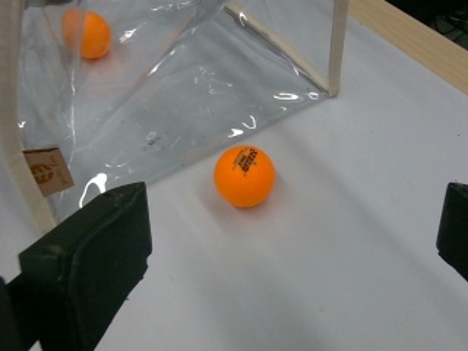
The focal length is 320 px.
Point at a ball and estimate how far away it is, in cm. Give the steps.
Location: (246, 176)
Edges: (244, 145), (244, 208)
Size in pixels = 208 - 145 = 63 px
Real size: about 4.0 cm
Depth = focal length * real size / size in pixels = 320 * 4.0 / 63 = 20.3 cm
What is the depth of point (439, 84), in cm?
30.1
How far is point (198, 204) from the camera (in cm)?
21.9
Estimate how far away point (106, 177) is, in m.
0.23
